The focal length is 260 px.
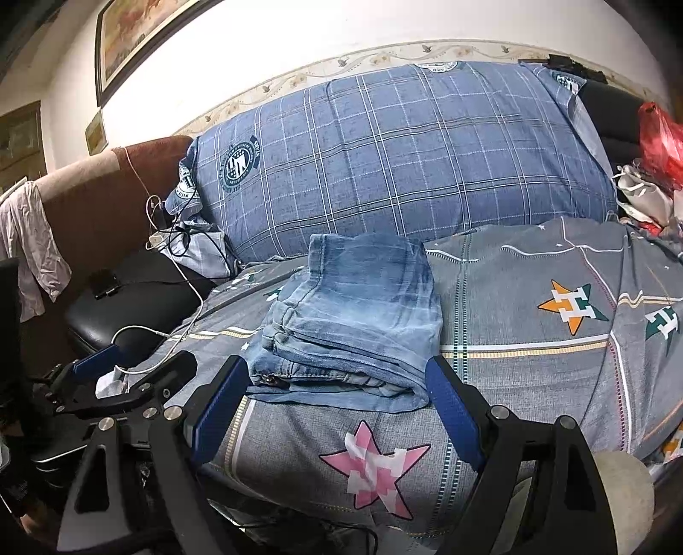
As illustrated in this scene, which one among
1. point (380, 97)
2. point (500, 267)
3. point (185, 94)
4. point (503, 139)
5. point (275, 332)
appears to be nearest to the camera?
point (275, 332)

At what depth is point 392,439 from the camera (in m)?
0.194

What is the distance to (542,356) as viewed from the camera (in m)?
0.197

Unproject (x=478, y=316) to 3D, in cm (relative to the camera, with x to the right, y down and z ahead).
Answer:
(16.3, 3.4, 27.3)

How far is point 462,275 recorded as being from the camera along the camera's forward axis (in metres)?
0.348

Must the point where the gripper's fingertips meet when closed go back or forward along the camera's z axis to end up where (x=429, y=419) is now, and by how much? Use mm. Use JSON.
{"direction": "forward", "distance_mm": 67}

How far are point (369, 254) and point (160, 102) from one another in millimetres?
1279

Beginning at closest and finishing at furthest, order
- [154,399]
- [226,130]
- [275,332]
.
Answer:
[154,399]
[275,332]
[226,130]

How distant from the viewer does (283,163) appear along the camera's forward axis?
0.584 metres

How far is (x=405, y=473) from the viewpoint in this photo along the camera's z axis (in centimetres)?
16.9

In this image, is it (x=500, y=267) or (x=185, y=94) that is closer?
(x=500, y=267)

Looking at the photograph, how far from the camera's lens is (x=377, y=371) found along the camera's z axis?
19.4cm

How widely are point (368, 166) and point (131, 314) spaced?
59.2 cm

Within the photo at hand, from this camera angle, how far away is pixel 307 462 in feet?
0.643

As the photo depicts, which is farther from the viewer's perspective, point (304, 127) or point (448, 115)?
point (304, 127)

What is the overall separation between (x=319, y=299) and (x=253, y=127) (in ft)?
1.924

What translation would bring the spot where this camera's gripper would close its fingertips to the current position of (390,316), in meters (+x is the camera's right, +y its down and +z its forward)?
(0.049, -0.008, 0.121)

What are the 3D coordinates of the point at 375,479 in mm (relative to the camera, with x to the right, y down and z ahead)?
(30, 159, 173)

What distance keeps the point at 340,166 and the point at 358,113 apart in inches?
5.60

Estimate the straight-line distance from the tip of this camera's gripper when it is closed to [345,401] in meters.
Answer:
0.122

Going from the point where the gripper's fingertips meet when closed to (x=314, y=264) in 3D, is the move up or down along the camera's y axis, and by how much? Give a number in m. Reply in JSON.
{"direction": "up", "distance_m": 0.062}

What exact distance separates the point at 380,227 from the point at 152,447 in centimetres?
55.4

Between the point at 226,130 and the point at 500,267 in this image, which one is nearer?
the point at 500,267

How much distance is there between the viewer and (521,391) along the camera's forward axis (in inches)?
7.10

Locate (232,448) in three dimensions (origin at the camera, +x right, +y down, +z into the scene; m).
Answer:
(-0.112, 0.170, 0.222)

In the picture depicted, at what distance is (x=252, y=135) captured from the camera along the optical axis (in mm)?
595

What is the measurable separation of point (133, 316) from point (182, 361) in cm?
42.9
